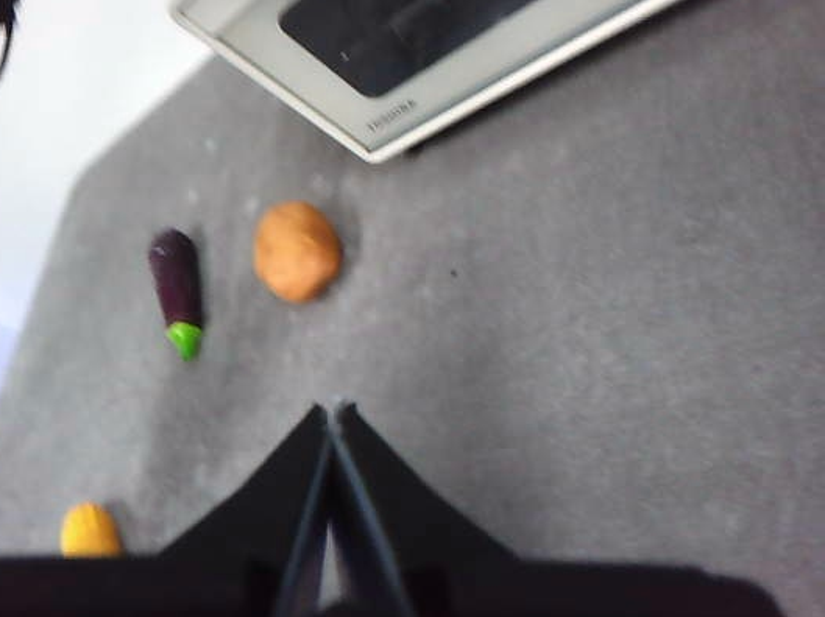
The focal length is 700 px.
**Question:** What's the small purple eggplant's width?
A) 21 millimeters
B) 73 millimeters
C) 11 millimeters
D) 39 millimeters
**Answer:** D) 39 millimeters

**Question:** Let me know the depth of the cream TOSHIBA oven.
A) 151 millimeters
B) 242 millimeters
C) 387 millimeters
D) 621 millimeters
**Answer:** C) 387 millimeters

**Question:** Depth to the orange-brown potato, please.
A) 1827 millimeters
B) 1179 millimeters
C) 491 millimeters
D) 761 millimeters
**Answer:** C) 491 millimeters

